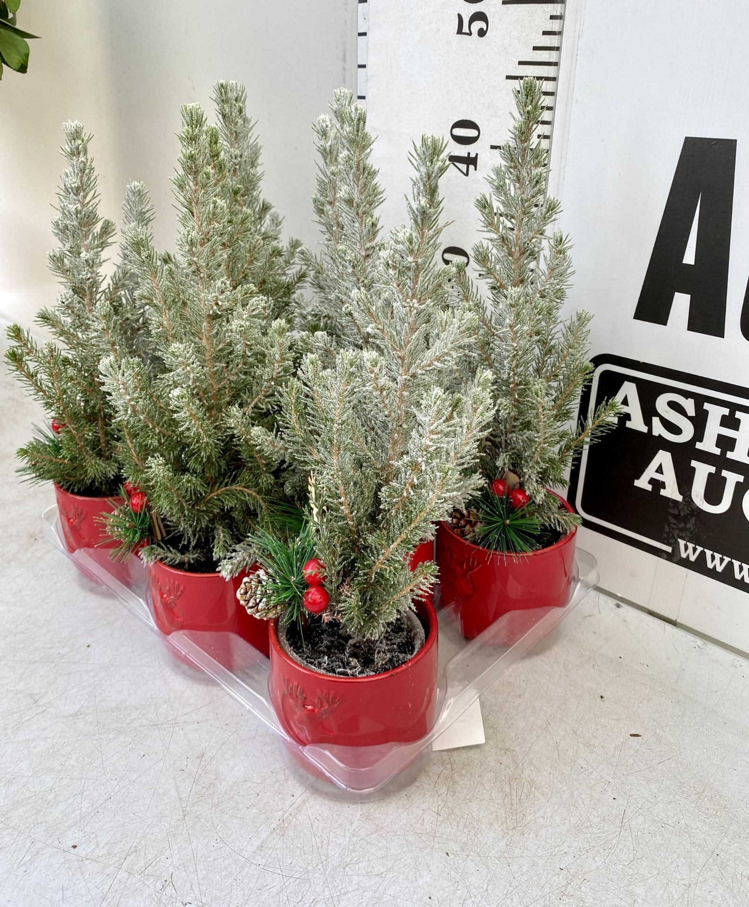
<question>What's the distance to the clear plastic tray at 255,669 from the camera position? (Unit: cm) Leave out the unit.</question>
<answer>77.7</answer>
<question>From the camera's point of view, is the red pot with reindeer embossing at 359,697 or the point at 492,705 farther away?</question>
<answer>point at 492,705</answer>
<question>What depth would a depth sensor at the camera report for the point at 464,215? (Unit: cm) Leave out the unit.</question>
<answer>89.7</answer>
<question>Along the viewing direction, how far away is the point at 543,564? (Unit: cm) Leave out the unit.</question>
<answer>79.7</answer>
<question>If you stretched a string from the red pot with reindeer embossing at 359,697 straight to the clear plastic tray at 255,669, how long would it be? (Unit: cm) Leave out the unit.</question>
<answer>12.3</answer>
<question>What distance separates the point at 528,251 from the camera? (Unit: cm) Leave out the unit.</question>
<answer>77.1</answer>
